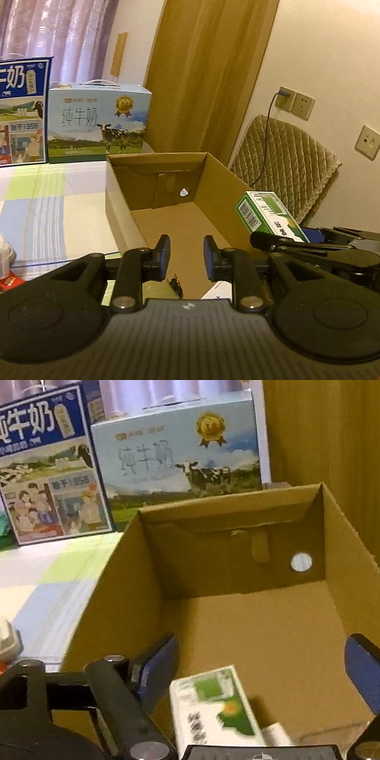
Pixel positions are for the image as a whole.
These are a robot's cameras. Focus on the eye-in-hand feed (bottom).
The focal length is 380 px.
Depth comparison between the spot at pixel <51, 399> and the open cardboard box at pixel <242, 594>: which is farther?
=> The spot at pixel <51, 399>
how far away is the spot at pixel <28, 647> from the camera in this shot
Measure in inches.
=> Around 18.3 inches
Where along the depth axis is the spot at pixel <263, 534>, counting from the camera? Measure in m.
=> Around 0.423 metres
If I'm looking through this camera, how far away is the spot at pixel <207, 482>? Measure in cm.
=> Around 62.6 centimetres
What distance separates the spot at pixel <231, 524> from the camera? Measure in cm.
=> Around 42.1 centimetres
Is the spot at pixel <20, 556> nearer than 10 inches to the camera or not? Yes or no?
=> No
